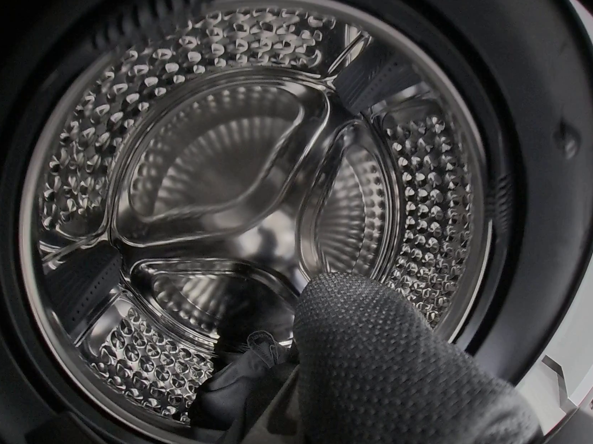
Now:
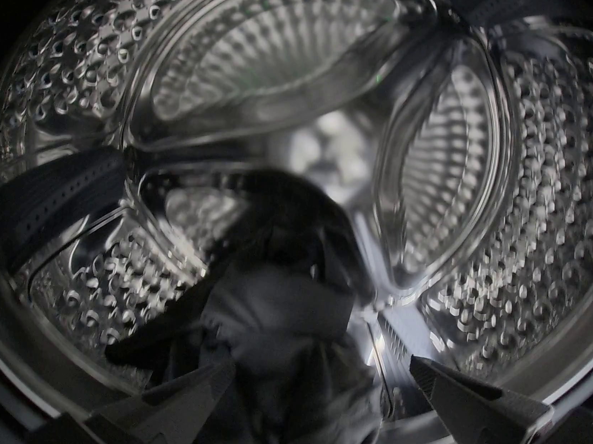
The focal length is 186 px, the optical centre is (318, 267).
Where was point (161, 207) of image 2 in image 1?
[149, 288]
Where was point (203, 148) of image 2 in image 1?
[179, 246]
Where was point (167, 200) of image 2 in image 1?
[153, 282]
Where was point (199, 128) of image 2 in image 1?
[174, 231]
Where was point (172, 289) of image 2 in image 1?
[170, 351]
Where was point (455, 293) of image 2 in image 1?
hidden
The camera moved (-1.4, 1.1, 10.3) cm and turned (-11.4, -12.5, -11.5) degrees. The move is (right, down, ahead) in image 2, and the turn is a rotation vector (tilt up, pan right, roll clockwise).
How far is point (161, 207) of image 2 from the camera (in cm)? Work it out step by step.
In image 1: (149, 288)
Lens distortion: too large to triangulate
Estimated depth ~ 19.3 cm
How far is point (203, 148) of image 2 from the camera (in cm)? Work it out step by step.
In image 1: (179, 246)
Lens distortion: too large to triangulate
Estimated depth ~ 15.8 cm
